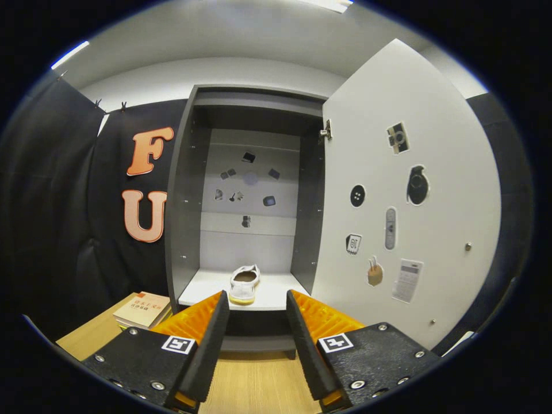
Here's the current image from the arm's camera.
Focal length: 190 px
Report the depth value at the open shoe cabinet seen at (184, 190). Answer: 415 millimetres
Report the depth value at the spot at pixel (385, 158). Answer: 222 millimetres
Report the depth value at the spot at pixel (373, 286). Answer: 215 millimetres
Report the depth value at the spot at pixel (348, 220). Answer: 313 millimetres
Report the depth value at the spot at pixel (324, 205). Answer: 456 millimetres
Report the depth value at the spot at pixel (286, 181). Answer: 705 millimetres
